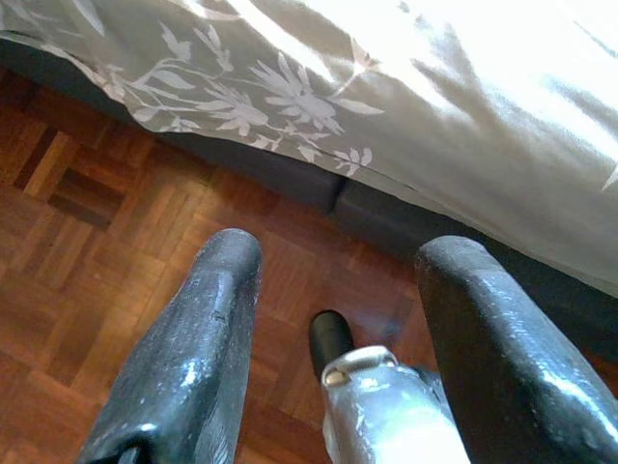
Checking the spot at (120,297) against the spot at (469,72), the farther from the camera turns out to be the spot at (120,297).
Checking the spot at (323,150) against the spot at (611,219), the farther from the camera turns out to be the spot at (323,150).
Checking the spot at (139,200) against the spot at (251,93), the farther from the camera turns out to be the spot at (139,200).
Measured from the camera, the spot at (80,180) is 727 millimeters away.
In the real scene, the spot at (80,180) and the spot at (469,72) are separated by 705 millimeters, point to point.
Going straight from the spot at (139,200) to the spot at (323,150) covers 449 millimeters.
